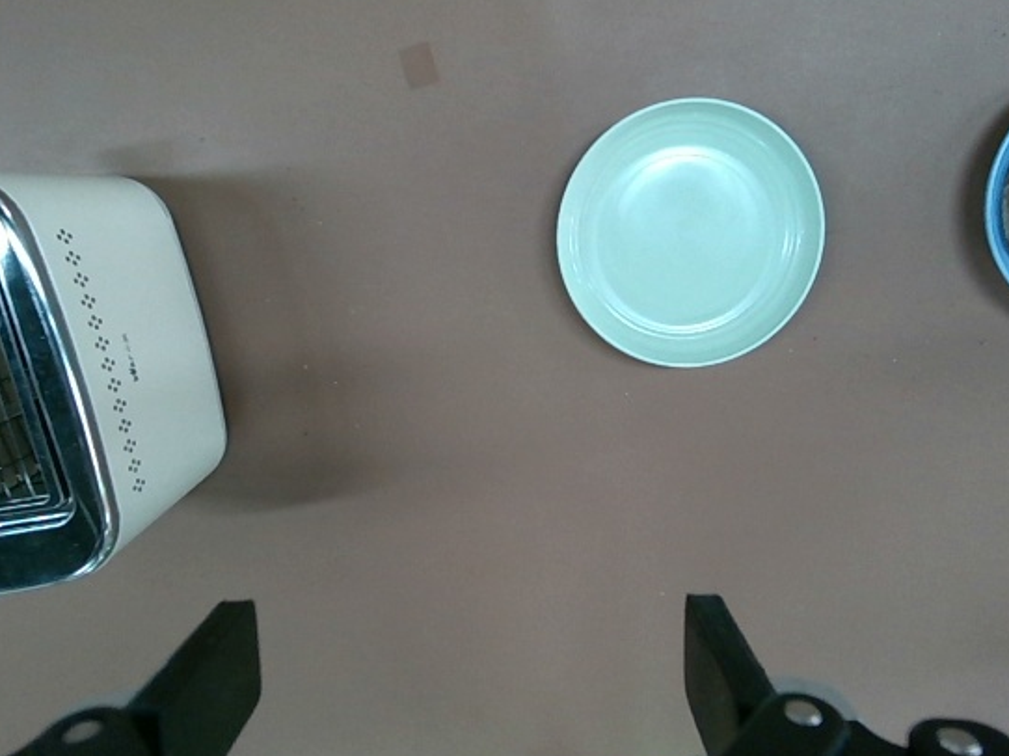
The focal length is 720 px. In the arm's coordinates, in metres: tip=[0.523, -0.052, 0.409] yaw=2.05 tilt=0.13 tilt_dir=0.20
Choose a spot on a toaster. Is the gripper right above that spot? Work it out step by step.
Toaster: pixel (71, 406)
Spot straight below the gripper: (527, 308)
Offset right in the image: about -0.255 m
Offset up in the image: about -0.022 m
Image right, in the arm's axes = (cos(yaw), sin(yaw)) = (cos(2.05), sin(2.05)) = (-0.461, 0.887)
Image up, in the arm's axes = (-sin(yaw), cos(yaw)) = (-0.887, -0.461)
Move = offset right * image right + offset up * image up = -0.255 * (-0.461, 0.887) + (-0.022) * (-0.887, -0.461) = (0.137, -0.216) m
Goal = tip + move = (0.523, -0.052) + (0.137, -0.216) = (0.660, -0.268) m
Distance to move = sqrt(0.137^2 + (-0.216)^2) = 0.256 m
Lined up (within 0.02 m)? 0.256 >= 0.02, so no
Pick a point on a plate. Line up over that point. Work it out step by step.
Plate: pixel (691, 222)
Spot straight below the gripper: (527, 308)
Offset right in the image: about 0.126 m
Offset up in the image: about 0.065 m
Image right, in the arm's axes = (cos(yaw), sin(yaw)) = (cos(2.05), sin(2.05)) = (-0.461, 0.887)
Image up, in the arm's axes = (-sin(yaw), cos(yaw)) = (-0.887, -0.461)
Move = offset right * image right + offset up * image up = 0.126 * (-0.461, 0.887) + 0.065 * (-0.887, -0.461) = (-0.116, 0.082) m
Goal = tip + move = (0.523, -0.052) + (-0.116, 0.082) = (0.407, 0.030) m
Distance to move = sqrt((-0.116)^2 + 0.082^2) = 0.142 m
Already lined up (within 0.02 m)? 0.142 >= 0.02, so no
